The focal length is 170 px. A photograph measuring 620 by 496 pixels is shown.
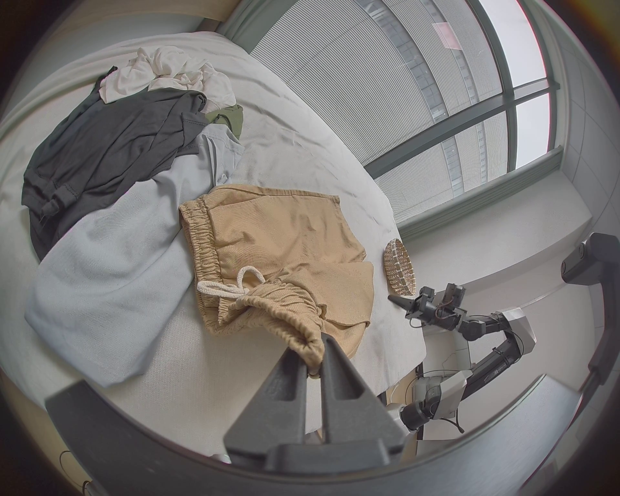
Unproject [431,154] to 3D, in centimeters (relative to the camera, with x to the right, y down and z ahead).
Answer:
(106.4, -82.4, 114.3)

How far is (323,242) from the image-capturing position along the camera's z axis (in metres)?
0.413

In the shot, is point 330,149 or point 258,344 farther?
point 330,149

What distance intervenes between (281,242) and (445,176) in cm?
187.4

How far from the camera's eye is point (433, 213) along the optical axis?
5.136 feet

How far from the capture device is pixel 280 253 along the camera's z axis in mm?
263

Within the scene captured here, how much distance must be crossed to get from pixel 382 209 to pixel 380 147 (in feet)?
2.059

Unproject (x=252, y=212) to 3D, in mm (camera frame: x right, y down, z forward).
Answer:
(-96, -61, 267)

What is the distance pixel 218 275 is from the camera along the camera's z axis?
18.4 centimetres

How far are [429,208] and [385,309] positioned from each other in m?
1.729

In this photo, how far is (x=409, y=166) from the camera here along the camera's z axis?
4.170 ft

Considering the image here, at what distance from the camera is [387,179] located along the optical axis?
1.406 meters

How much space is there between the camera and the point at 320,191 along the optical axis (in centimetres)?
49.7

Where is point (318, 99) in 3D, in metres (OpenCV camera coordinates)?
(0.058, -1.038, 0.925)

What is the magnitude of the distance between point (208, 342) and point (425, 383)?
8.751ft

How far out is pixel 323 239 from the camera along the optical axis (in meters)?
0.418

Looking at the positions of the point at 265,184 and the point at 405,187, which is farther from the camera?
the point at 405,187

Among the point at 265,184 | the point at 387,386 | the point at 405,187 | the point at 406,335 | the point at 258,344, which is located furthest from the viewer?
the point at 405,187

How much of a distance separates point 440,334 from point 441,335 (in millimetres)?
19

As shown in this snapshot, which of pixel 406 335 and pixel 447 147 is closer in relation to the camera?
pixel 406 335

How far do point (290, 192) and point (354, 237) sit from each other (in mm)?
264

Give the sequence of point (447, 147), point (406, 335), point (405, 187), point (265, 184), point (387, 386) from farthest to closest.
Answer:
point (405, 187), point (447, 147), point (406, 335), point (387, 386), point (265, 184)

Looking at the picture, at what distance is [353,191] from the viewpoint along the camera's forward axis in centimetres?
73.3
